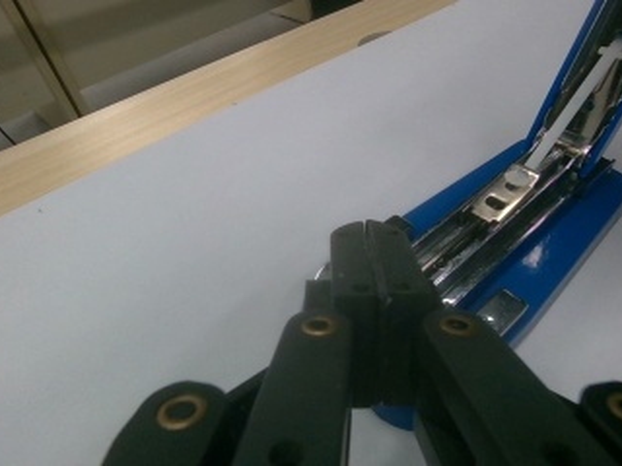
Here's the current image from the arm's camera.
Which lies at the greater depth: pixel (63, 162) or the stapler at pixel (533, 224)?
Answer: Pixel (63, 162)
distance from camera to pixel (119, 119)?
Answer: 28.3 cm
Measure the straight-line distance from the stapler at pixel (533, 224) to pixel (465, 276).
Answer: 3.4 cm
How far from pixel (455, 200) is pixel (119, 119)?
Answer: 23.1 cm
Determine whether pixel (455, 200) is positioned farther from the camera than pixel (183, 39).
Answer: Nope
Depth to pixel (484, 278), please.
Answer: 12.1 cm
